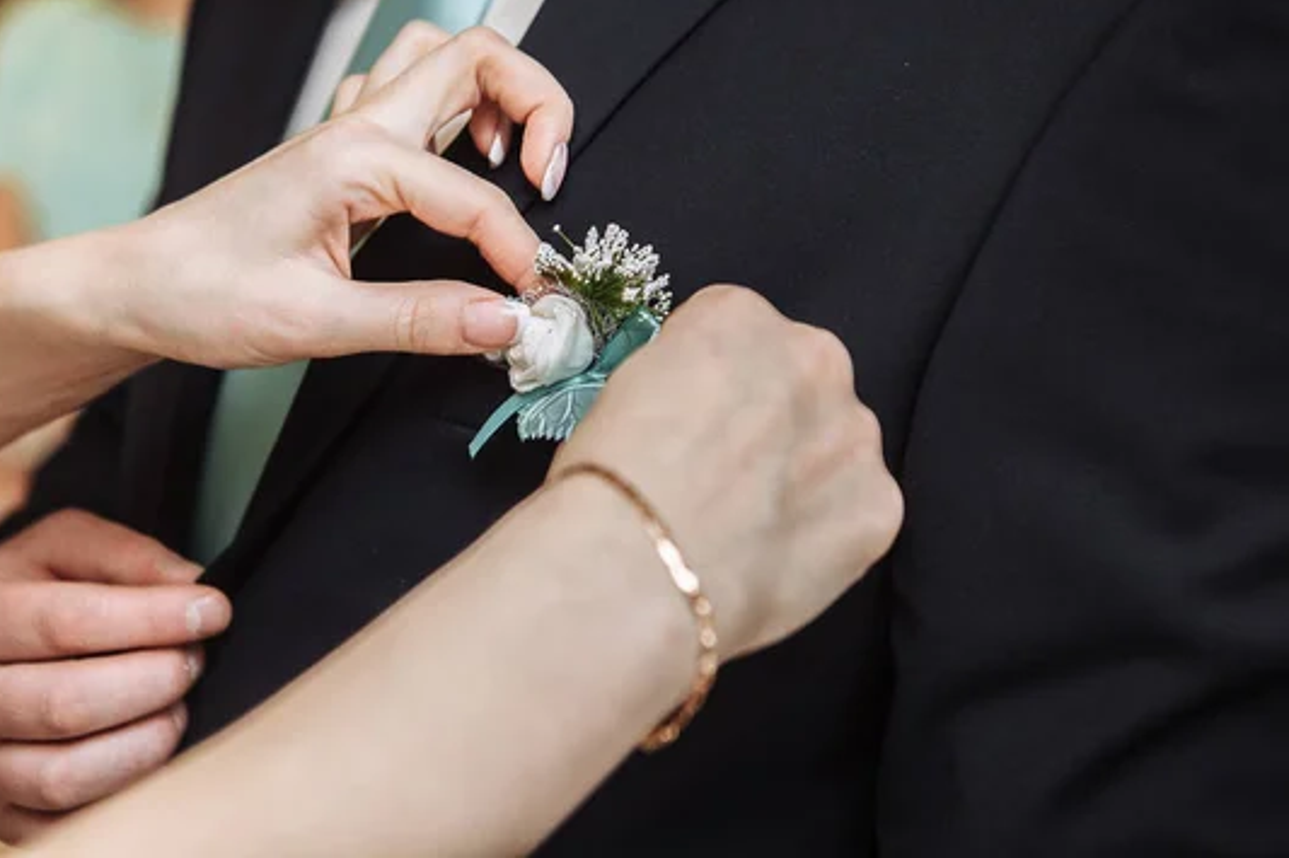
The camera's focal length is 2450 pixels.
What depth would a depth sensor at the camera report for point (905, 170)?
0.624 m

How long would a straight line from the gold chain bracelet at (683, 586) to the baby's breath sprig at (608, 276) be?
0.099 m

Measure the straight-line distance from the teal ribbon on boutonniere at (569, 392) to point (66, 281).
0.158 m

Hey, which is nearer the camera, point (327, 508) or the gold chain bracelet?
The gold chain bracelet

Distance from point (238, 648) to point (327, 508)?
0.050 m

